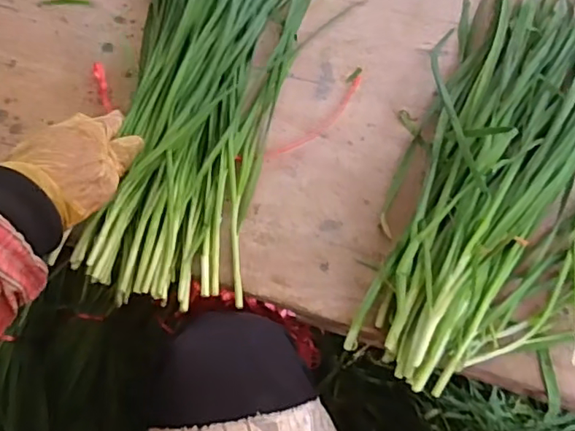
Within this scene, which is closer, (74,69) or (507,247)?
(507,247)

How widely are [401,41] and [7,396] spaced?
19.47 inches

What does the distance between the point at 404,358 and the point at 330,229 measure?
0.357ft

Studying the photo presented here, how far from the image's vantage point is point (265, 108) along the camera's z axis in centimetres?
47.1

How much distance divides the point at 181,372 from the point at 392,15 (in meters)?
0.383

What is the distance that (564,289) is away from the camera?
420 millimetres

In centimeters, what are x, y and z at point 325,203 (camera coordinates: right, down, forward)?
(2.8, -1.2, 44.6)

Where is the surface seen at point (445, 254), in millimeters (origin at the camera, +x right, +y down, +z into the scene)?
(104, 23, 390)

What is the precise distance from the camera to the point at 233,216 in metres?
0.429

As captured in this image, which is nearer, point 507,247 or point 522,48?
point 507,247

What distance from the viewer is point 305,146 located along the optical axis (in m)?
0.466

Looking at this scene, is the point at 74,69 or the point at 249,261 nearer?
the point at 249,261

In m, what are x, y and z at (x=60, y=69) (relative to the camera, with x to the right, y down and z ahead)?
(-0.218, -0.140, 0.484)

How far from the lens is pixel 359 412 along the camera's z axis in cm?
67.5

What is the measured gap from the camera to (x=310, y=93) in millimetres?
487

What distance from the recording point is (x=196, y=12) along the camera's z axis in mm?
454

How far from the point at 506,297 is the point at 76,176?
312 millimetres

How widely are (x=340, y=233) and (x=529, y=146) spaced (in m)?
0.158

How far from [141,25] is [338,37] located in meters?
0.197

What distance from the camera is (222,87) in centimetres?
45.6

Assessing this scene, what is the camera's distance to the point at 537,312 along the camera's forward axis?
0.416m
